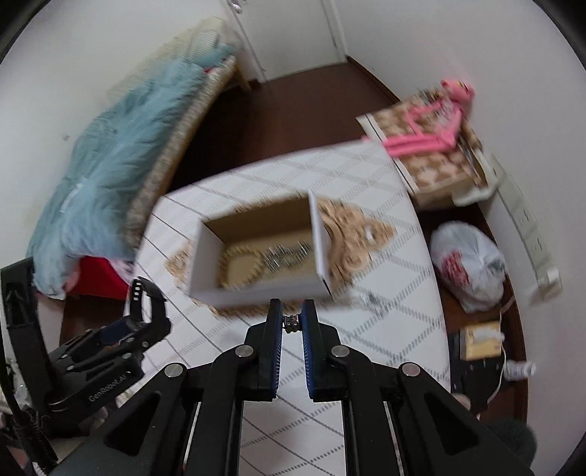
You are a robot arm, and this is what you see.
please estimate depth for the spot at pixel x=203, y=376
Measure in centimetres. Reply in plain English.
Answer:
6.1 centimetres, roughly.
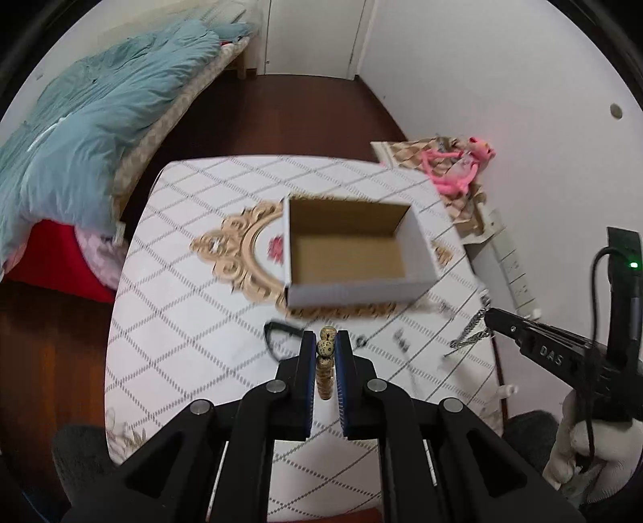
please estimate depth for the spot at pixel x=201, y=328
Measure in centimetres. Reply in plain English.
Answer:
26.9 centimetres, roughly.
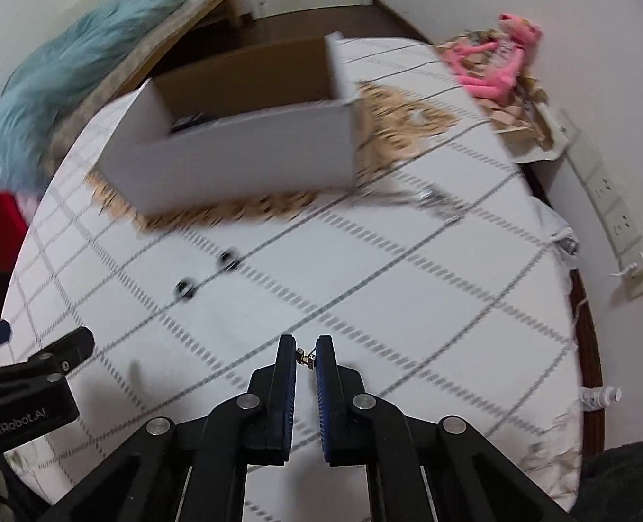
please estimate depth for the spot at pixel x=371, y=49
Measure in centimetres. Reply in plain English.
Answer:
30.6 centimetres, roughly.
